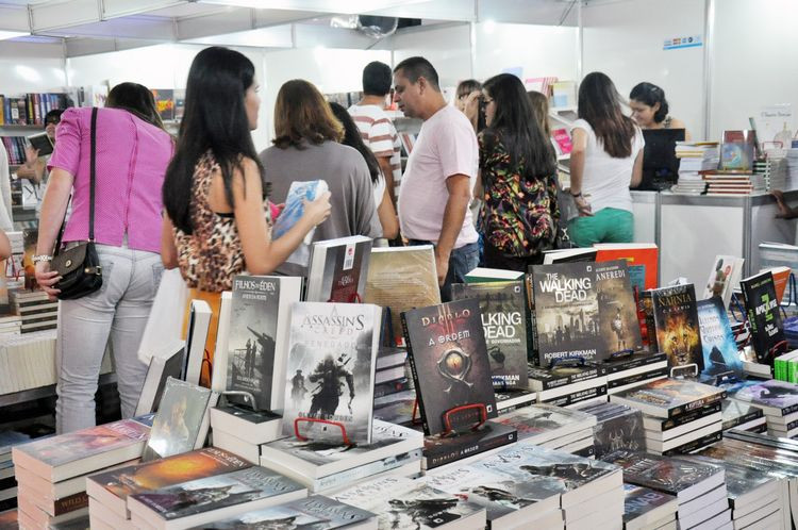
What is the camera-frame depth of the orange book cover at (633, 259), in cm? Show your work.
Edge pixels: (595, 260), (658, 260)
Physical size across the line of sight ≈ 18.3 cm
Size in the image = 658 - 595 = 63 px
Focal length ≈ 840 px
Distance from the camera = focal length * physical size / size in the image = 840 * 18.3 / 63 = 244.0 cm
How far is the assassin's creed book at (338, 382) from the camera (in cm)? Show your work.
Edge pixels: (337, 302), (326, 442)
Physical size across the line of sight ≈ 24.0 cm
Size in the image = sqrt((337 - 326)^2 + (442 - 302)^2) = 140 px
Distance from the camera = focal length * physical size / size in the image = 840 * 24.0 / 140 = 144.0 cm
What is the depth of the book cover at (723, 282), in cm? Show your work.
Edge pixels: (742, 257), (724, 306)
Physical size across the line of sight ≈ 16.3 cm
Size in the image = sqrt((742 - 724)^2 + (306 - 257)^2) = 52 px
Distance from the camera = focal length * physical size / size in the image = 840 * 16.3 / 52 = 263.3 cm
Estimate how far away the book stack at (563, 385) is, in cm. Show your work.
Edge pixels: (527, 387), (607, 383)
Physical size across the line of sight ≈ 17.9 cm
Size in the image = sqrt((607 - 527)^2 + (387 - 383)^2) = 80 px
Distance from the camera = focal length * physical size / size in the image = 840 * 17.9 / 80 = 187.9 cm
